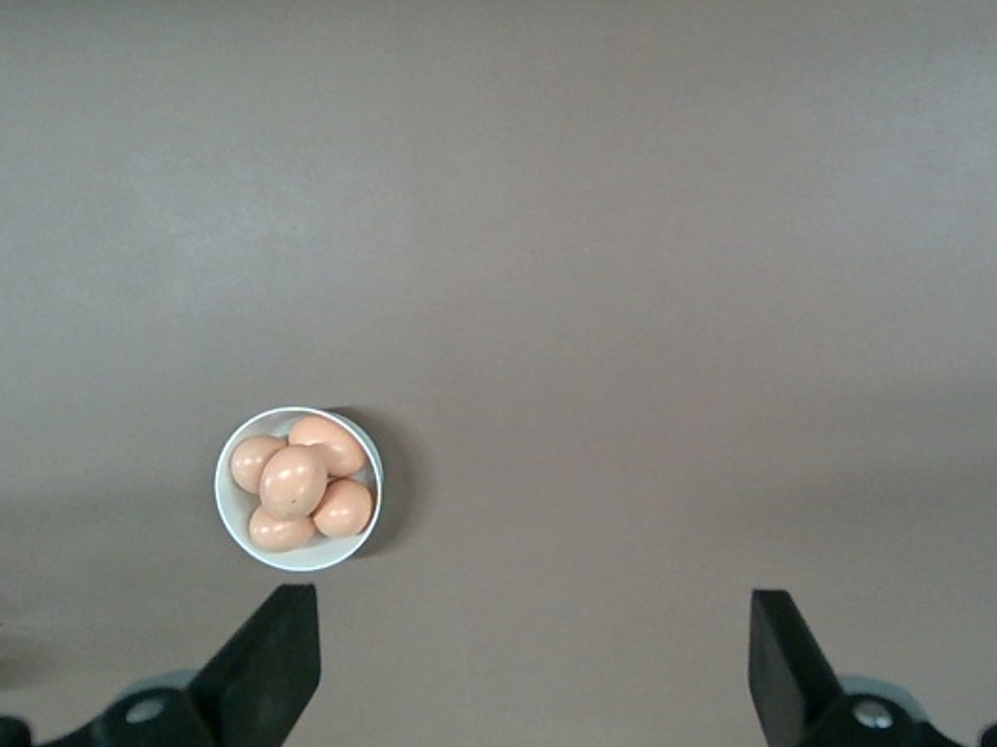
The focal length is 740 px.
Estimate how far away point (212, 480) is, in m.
0.570
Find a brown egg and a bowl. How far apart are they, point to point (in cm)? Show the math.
Brown egg: pixel (310, 430), depth ≈ 52.3 cm
Bowl: pixel (323, 553), depth ≈ 53.6 cm
Difference across the image ≈ 9.1 cm
Depth difference = 53.6 - 52.3 = 1.3 cm
Total distance = √(difference across the image² + depth difference²) = √(9.1² + 1.3²) = 9.2 cm
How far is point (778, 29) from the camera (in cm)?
53.7
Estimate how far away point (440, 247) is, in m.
0.553
